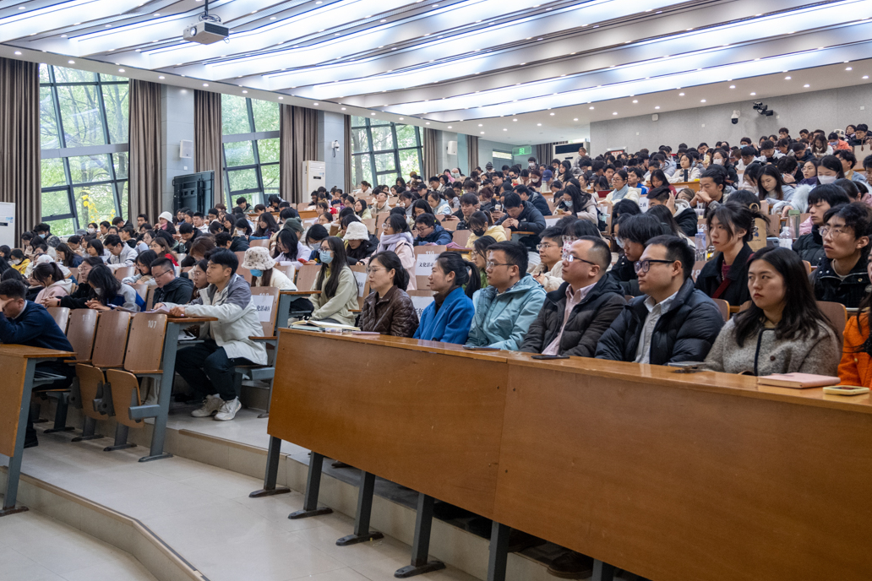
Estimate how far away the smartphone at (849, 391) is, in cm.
171.6
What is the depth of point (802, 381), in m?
1.84
